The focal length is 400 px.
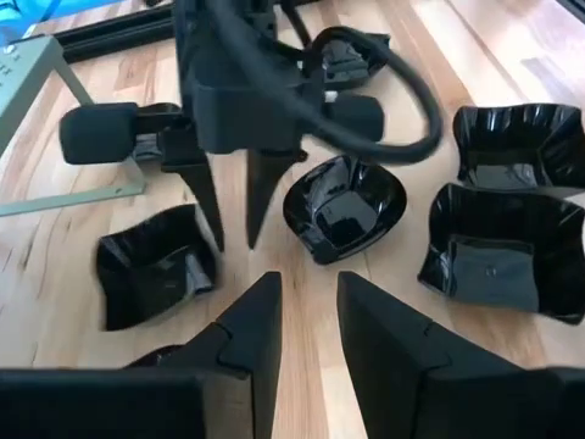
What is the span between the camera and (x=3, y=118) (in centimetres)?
21.5

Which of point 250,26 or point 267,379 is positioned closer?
point 267,379

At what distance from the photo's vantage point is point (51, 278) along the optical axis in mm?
333

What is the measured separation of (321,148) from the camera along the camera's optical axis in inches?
14.74

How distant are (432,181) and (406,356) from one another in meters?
0.284

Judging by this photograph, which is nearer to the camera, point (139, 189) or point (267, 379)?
point (267, 379)

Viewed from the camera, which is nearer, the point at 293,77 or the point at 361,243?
the point at 293,77

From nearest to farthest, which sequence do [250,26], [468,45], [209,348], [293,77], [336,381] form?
[209,348] → [293,77] → [250,26] → [336,381] → [468,45]

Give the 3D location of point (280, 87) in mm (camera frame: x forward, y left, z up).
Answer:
(174, 5, 58)

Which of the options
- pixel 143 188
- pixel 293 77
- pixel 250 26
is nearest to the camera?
pixel 293 77

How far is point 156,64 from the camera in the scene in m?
0.535

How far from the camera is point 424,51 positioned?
0.439 metres

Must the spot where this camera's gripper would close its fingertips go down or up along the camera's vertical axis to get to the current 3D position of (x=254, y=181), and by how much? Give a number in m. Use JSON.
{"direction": "up", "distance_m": 0.045}

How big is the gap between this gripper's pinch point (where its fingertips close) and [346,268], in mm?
185

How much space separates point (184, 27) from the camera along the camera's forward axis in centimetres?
20.8

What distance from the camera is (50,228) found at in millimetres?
372

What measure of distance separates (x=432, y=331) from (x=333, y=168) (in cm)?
25.6

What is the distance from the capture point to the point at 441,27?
0.464 m

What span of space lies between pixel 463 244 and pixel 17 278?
14.68 inches

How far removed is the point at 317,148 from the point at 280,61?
0.622ft

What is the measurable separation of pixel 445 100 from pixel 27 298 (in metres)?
0.419

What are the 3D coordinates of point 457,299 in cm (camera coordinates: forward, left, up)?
(25.7, -10.6, -5.1)

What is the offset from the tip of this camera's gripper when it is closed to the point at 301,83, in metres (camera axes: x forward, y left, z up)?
(0.069, 0.001, 0.082)

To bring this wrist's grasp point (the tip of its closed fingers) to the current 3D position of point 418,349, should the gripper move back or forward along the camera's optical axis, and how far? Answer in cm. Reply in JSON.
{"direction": "back", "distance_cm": 4.5}

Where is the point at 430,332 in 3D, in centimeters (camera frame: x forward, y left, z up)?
(7.1, -2.5, -2.0)

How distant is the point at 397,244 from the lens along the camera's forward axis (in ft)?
0.971

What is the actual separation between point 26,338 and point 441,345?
0.340 m
